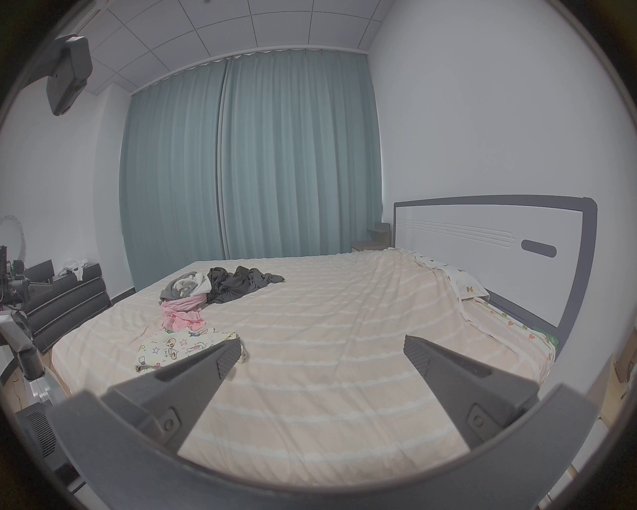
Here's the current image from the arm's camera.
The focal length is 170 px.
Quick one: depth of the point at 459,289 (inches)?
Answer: 23.9 in
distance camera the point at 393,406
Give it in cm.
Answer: 25.4 cm
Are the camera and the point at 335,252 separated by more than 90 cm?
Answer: Yes
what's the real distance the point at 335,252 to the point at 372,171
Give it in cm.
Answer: 98.4 cm
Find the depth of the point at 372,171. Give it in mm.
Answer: 1721 mm
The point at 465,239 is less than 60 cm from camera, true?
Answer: No
